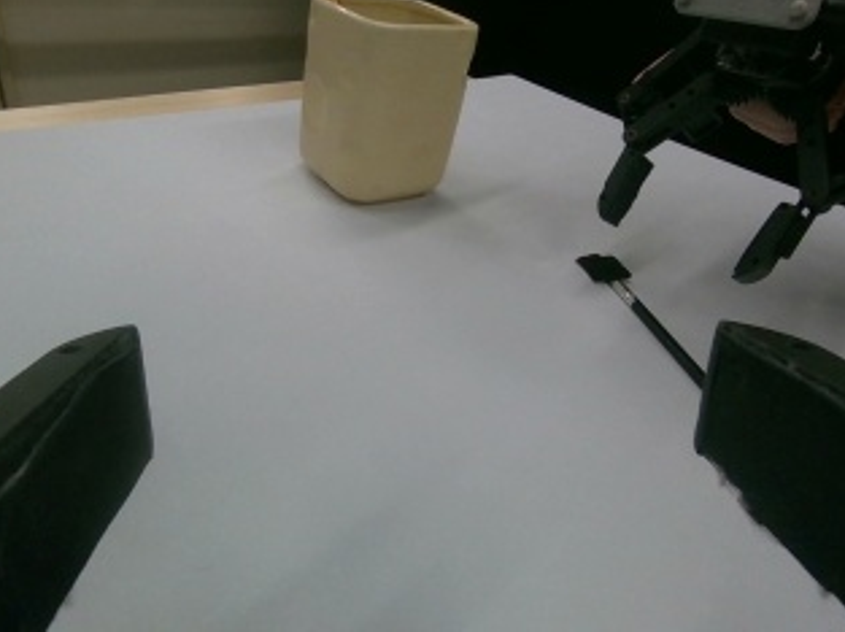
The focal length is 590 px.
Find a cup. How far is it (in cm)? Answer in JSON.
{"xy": [390, 47], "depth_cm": 31.4}
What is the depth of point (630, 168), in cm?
31.8
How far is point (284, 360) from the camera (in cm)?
25.3
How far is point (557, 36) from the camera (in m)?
1.07
